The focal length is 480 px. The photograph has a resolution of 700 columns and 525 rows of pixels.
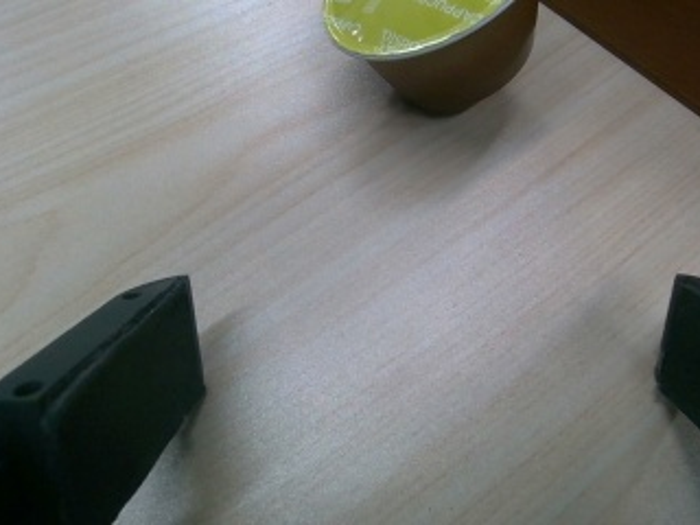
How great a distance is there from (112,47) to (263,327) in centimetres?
10.4

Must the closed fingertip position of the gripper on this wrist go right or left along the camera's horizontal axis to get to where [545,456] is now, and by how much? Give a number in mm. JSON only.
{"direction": "right", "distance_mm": 22}

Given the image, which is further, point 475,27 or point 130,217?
point 130,217

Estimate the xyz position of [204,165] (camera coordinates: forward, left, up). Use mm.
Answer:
(128, 38, 26)

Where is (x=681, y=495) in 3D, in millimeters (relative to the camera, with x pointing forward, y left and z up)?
(88, -64, -45)

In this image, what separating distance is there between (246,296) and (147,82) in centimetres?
7.6

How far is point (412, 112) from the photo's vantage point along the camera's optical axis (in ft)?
0.433

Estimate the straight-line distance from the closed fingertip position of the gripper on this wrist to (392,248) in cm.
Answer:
1.3

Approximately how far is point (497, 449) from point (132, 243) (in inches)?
3.78

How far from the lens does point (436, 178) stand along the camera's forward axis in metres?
0.122

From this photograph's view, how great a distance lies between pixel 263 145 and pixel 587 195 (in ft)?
0.282

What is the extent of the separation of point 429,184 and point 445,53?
33mm

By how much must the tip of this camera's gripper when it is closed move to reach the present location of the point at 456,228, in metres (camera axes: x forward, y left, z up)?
(0.003, -0.009, 0.016)

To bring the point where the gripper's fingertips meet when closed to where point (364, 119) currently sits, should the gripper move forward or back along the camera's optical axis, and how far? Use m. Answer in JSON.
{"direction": "forward", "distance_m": 0.019}

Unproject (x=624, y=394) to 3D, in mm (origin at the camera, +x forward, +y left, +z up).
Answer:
(96, -58, -28)

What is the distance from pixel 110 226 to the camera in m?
0.121

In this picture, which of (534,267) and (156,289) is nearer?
(156,289)

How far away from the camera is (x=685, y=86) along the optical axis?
0.406 ft

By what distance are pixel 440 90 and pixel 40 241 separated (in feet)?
0.342

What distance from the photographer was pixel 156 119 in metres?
0.135

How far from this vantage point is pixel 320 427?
0.321ft

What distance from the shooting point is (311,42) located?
14.6 cm

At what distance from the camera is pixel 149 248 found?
11.8 cm

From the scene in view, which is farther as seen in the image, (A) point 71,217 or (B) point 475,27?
(A) point 71,217

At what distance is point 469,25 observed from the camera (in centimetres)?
9.4
